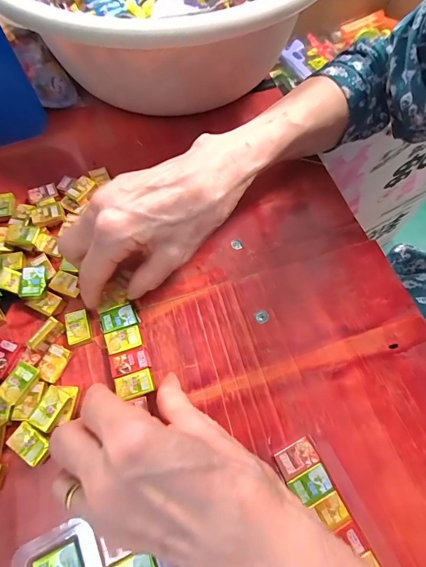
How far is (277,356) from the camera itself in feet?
0.808

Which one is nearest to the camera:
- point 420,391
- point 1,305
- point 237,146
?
point 237,146

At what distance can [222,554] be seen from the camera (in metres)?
0.135

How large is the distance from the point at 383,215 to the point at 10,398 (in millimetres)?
846

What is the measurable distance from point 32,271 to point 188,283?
120 mm

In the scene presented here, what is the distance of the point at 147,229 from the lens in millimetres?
196

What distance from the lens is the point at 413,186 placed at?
0.691 m

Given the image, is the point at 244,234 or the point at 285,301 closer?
the point at 285,301

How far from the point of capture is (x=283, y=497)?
0.145m

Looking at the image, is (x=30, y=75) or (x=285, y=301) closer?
(x=285, y=301)

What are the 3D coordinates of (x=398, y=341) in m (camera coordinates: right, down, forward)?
(0.139, 0.044, 0.249)

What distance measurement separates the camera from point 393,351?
24.6 centimetres

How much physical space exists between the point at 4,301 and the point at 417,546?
1.077 ft

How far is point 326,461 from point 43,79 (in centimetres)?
41.6

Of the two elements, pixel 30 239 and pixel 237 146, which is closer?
pixel 237 146

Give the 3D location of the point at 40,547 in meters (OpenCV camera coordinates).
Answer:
(-0.100, 0.153, 0.194)

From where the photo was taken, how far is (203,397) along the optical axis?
23.6cm

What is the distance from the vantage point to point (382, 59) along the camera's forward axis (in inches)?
10.22

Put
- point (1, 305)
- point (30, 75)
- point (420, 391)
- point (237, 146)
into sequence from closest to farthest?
1. point (237, 146)
2. point (420, 391)
3. point (1, 305)
4. point (30, 75)

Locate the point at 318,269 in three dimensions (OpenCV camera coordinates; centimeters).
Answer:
(8.7, -1.2, 27.5)

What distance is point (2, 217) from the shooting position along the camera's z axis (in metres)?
0.293

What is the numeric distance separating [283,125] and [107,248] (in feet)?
0.483

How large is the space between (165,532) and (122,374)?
4.41 inches
